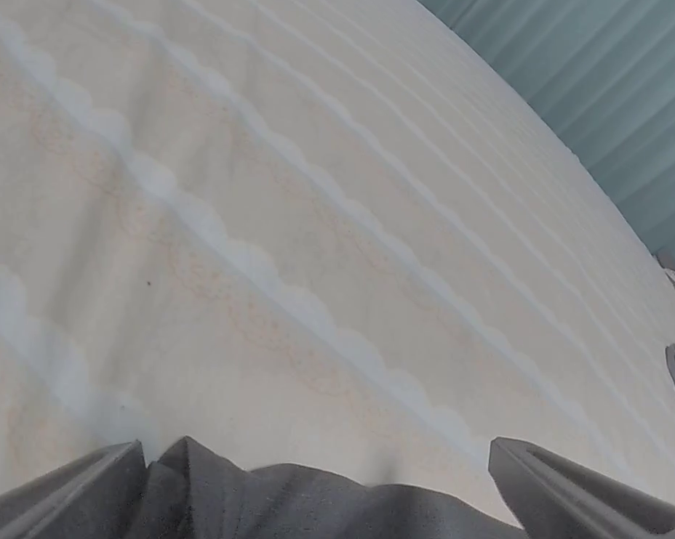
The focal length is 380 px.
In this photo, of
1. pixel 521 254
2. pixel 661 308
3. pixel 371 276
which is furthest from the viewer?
pixel 661 308

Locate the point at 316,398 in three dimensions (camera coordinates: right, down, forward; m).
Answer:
(-0.008, 0.047, 0.134)

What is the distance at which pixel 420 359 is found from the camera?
175mm

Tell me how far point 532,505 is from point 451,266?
0.17 metres

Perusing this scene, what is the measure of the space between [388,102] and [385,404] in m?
0.27

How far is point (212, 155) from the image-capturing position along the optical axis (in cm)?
16.7

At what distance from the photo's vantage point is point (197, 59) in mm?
199

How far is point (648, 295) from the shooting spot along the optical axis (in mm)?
641

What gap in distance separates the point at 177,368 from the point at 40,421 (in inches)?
1.72

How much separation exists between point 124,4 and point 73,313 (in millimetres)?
215

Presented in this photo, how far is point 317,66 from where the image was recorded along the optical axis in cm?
28.2

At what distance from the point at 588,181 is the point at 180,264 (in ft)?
3.38

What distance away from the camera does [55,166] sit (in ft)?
0.38

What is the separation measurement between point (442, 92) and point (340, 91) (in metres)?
0.23

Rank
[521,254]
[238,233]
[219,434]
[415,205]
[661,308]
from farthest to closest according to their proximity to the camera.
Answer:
[661,308], [521,254], [415,205], [238,233], [219,434]

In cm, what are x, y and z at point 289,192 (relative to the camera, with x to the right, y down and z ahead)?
(-2.4, -3.8, 18.4)

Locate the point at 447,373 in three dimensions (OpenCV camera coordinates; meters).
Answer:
(0.055, 0.052, 0.181)

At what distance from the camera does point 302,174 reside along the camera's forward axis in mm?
197

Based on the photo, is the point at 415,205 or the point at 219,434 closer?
the point at 219,434

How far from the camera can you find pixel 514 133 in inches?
23.06

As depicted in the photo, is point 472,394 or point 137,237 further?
point 472,394

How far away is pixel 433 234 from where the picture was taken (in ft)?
0.79

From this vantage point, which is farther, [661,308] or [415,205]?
[661,308]
